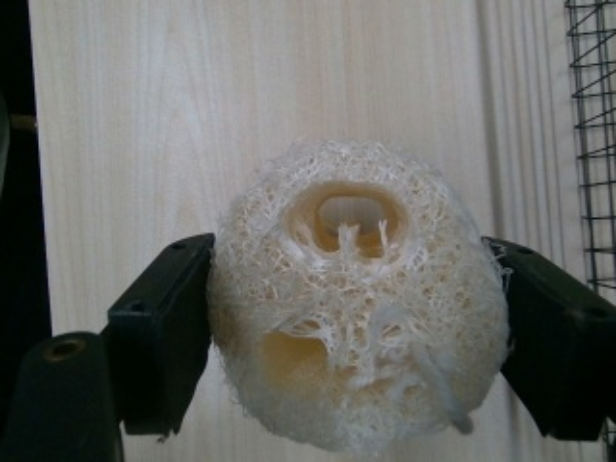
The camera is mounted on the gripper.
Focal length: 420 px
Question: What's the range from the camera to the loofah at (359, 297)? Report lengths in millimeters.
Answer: 79

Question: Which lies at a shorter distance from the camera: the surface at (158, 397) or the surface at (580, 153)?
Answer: surface at (158, 397)

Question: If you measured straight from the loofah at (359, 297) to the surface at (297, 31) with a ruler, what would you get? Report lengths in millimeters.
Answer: 153

